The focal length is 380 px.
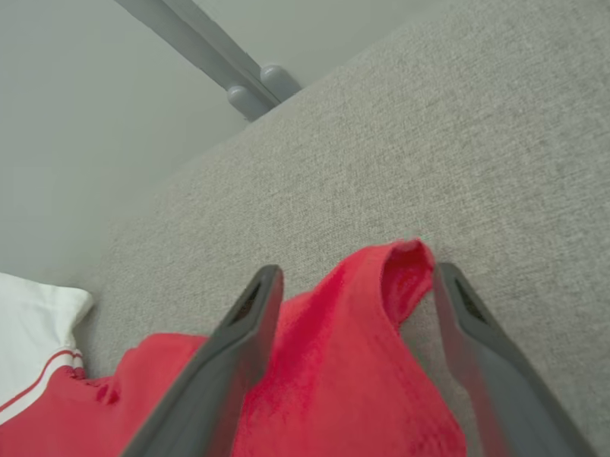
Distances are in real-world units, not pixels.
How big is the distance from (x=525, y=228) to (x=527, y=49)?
0.09 metres

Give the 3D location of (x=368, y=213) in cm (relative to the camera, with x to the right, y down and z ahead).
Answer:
(2.9, -0.6, 16.8)

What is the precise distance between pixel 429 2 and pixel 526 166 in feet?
1.46

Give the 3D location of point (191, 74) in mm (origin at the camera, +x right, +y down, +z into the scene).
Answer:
(-168, -228, 584)

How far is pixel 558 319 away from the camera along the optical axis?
106mm

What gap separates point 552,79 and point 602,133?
0.114 ft

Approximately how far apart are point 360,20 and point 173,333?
471mm

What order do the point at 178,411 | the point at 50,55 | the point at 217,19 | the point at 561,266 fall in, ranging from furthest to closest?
the point at 50,55 > the point at 217,19 > the point at 561,266 > the point at 178,411

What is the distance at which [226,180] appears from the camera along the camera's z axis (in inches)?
10.31

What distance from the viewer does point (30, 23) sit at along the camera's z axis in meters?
0.51

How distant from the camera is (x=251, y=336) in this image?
8.3 cm

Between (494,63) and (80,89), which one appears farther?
(80,89)

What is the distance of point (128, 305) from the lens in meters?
0.26

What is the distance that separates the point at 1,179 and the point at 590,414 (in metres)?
0.94

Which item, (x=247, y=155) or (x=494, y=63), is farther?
(x=247, y=155)

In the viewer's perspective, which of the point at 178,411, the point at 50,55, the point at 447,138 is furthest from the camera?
the point at 50,55

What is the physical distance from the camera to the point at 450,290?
91 mm

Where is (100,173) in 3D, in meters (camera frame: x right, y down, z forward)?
(-0.391, -0.105, 0.762)

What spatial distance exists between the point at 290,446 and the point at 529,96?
0.17 meters

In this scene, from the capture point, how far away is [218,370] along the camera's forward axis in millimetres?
74

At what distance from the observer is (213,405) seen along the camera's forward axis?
0.07 metres

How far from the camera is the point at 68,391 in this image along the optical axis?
24.6cm

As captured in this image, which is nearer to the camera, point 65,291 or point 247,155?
point 247,155
